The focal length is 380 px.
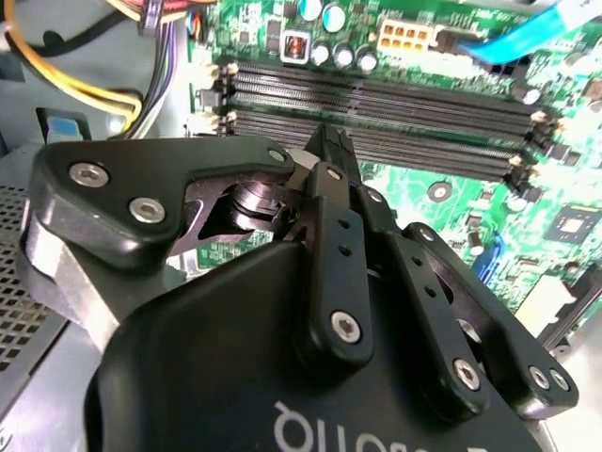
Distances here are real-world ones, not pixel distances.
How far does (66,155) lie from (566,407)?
126 millimetres

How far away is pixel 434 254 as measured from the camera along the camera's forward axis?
0.122m

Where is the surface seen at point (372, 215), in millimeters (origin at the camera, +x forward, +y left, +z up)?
(125, -24, 3)

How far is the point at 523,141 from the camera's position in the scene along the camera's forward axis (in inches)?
6.39

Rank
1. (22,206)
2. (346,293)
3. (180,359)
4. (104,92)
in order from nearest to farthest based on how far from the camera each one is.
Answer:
1. (180,359)
2. (346,293)
3. (104,92)
4. (22,206)

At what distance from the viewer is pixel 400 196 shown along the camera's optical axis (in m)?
0.192

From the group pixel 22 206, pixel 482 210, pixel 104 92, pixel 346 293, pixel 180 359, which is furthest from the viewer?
pixel 482 210

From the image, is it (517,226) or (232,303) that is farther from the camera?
(517,226)

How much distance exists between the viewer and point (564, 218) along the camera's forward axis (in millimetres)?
190

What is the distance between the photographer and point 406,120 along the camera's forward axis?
0.163 metres

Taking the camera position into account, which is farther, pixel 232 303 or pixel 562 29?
pixel 562 29

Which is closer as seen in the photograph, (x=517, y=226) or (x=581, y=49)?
(x=581, y=49)

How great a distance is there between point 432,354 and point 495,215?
144 millimetres

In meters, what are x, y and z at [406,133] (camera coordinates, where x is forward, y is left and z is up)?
(0.169, -0.049, 0.041)

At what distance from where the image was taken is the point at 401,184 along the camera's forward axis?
18.7cm

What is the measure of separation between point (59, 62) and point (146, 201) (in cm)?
14.7

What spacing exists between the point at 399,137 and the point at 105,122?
0.484 ft

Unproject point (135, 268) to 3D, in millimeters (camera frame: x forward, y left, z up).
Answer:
(73, 32, -9)

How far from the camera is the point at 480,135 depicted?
0.163 m

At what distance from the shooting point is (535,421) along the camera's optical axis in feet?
0.294

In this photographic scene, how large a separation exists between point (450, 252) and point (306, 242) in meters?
0.061

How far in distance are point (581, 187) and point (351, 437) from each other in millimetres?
184

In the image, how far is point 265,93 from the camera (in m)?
0.161
